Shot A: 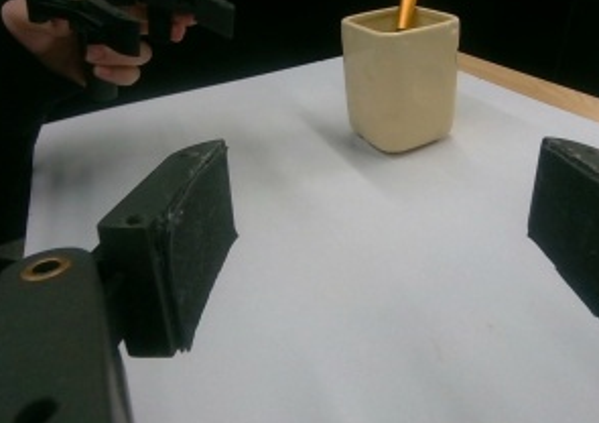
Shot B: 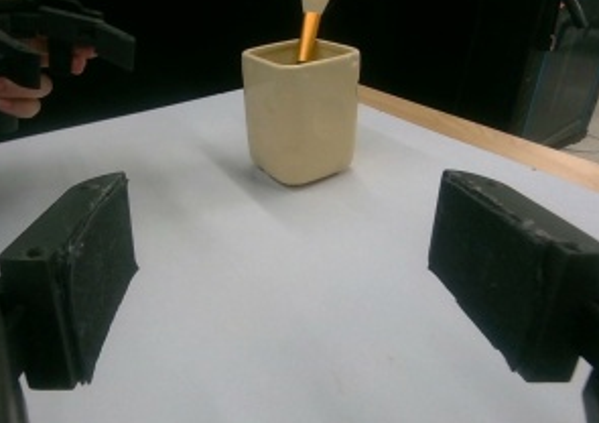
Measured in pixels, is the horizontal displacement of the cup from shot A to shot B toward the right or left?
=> left
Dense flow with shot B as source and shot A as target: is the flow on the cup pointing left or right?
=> right
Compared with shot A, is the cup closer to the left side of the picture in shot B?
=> yes
